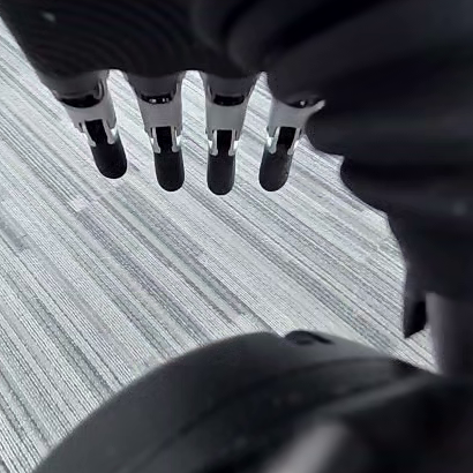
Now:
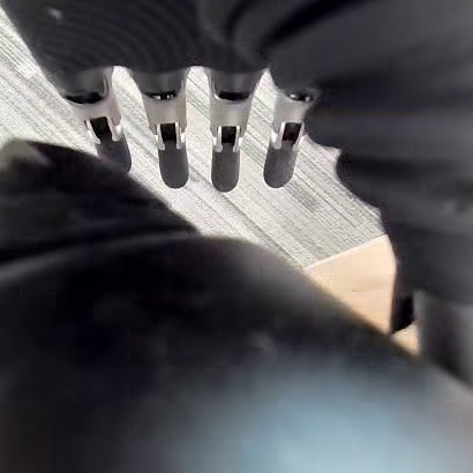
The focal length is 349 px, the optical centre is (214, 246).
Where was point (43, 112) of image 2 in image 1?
[87, 242]
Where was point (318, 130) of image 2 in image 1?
on the gripper
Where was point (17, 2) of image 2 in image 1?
on the gripper
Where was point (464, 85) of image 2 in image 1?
on the gripper
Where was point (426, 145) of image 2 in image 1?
on the gripper
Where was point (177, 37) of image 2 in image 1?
on the gripper
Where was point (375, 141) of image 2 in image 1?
on the gripper
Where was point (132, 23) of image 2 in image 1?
on the gripper
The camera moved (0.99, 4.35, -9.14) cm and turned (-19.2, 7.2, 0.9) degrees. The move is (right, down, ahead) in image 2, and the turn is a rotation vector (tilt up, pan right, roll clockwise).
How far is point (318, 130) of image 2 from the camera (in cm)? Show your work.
Same point in image 1: it moves with the camera, so can't triangulate
Depth ≈ 5.4 cm
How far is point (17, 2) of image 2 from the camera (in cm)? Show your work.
Same point in image 1: it moves with the camera, so can't triangulate
Depth ≈ 6.2 cm
